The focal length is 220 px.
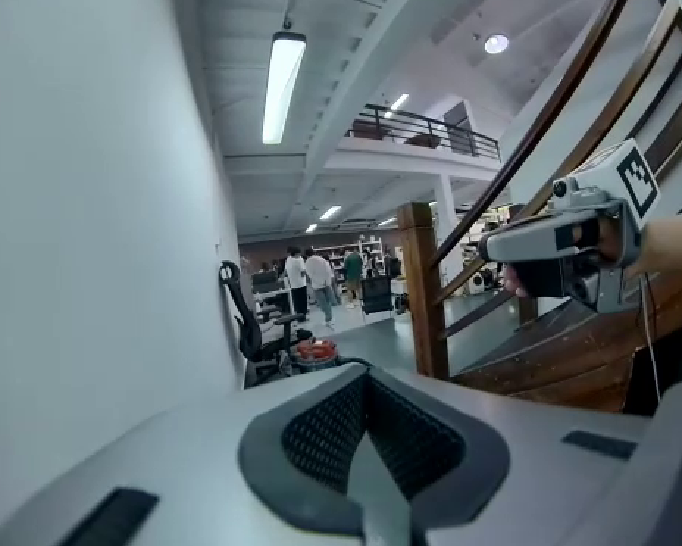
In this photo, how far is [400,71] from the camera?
271.5cm

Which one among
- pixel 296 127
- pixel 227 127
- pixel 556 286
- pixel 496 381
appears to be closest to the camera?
pixel 556 286

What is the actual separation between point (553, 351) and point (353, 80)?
218.1 cm

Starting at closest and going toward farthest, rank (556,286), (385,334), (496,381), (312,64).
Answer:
(556,286)
(496,381)
(312,64)
(385,334)

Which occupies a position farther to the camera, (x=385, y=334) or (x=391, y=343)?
(x=385, y=334)

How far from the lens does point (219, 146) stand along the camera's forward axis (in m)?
2.332

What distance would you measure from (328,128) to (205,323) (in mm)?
2136

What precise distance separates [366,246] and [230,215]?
9.613 feet

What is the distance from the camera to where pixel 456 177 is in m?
3.898

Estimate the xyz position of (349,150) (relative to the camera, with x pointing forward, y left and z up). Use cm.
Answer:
(313.8, -9.6, 187.5)

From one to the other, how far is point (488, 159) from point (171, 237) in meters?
5.877

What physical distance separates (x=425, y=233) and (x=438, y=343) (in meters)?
0.699

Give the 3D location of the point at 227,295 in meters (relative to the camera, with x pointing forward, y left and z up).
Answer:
(2.033, 1.087, -0.215)

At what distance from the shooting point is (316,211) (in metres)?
4.866

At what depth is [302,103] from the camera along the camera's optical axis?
6.266 feet

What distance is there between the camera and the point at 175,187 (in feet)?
3.063

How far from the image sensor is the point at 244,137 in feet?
7.667

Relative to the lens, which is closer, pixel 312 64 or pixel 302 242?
pixel 312 64

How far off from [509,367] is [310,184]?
12.092ft

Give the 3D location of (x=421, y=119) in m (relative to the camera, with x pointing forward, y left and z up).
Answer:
(3.757, -1.575, 3.122)

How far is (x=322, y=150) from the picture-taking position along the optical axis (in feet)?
8.516

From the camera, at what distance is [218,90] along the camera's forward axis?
148.3 cm

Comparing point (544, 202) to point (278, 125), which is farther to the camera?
point (278, 125)
